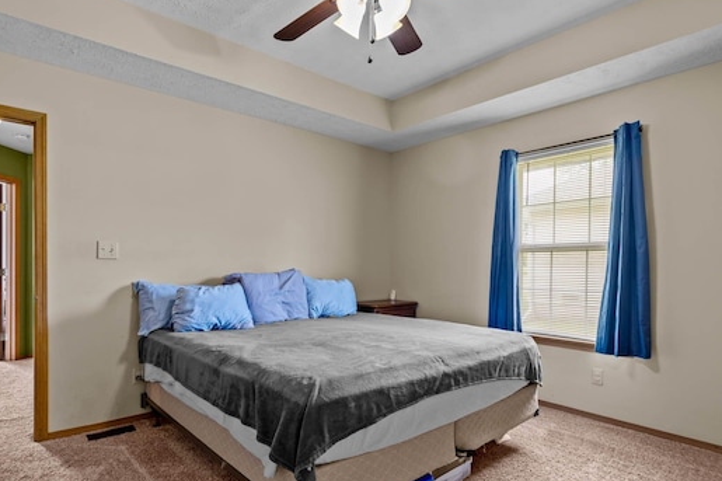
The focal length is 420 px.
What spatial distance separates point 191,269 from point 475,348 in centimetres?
217

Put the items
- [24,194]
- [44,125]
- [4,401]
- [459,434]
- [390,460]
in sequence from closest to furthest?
[390,460] → [459,434] → [44,125] → [4,401] → [24,194]

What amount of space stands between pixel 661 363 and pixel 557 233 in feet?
3.80

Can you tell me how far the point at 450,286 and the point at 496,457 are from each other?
190cm

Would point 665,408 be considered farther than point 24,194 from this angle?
No

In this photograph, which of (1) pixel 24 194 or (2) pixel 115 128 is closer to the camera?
(2) pixel 115 128

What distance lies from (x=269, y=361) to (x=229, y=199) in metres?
1.93

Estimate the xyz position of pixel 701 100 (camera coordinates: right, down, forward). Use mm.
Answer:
(2156, -886, 2896)

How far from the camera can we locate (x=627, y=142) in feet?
10.1

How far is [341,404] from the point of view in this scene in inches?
61.4

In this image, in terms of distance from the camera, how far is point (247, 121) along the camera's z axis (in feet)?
11.8

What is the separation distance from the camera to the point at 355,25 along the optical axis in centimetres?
202

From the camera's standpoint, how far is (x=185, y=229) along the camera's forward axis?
3.17 metres

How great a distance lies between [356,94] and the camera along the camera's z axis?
380cm

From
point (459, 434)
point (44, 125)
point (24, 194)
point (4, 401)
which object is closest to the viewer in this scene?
point (459, 434)

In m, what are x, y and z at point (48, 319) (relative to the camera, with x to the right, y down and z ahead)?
(-2.01, 0.50, 2.51)

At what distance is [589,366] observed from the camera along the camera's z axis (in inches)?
127

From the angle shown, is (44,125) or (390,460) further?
(44,125)

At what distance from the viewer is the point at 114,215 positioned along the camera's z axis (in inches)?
111

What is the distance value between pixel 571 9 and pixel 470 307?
7.93 feet

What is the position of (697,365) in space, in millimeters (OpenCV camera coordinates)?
(2144, 808, 2821)

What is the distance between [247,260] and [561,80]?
271 centimetres

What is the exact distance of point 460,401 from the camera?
2129 millimetres
